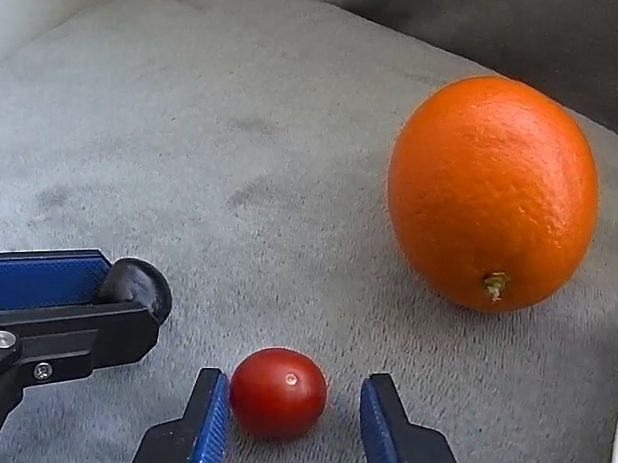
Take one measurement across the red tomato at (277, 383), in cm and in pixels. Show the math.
Physical size ≈ 2.3 cm
Opposite edges: (277, 348), (277, 438)
Apparent size = 438 − 348 = 90 px
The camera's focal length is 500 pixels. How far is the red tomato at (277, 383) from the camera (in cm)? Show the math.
Depth = focal length × physical size ÷ apparent size = 500 × 2.3 ÷ 90 = 12.8 cm
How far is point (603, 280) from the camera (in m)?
0.146
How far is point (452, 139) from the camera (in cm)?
11.7
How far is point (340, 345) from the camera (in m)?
0.144
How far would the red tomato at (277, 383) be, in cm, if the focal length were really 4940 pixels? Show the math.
Depth = focal length × physical size ÷ apparent size = 4940 × 2.3 ÷ 90 = 126.2 cm
